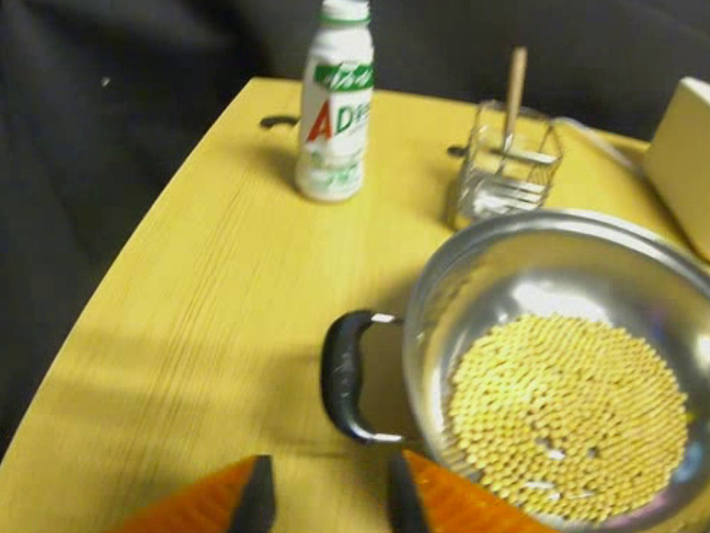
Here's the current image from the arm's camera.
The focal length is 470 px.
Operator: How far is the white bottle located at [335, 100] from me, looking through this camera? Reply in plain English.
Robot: Estimated at 34.3 centimetres.
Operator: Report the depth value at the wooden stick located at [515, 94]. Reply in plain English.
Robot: It's roughly 40.8 centimetres from the lens.
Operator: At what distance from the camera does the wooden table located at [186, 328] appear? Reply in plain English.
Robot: It's 29.4 centimetres away.
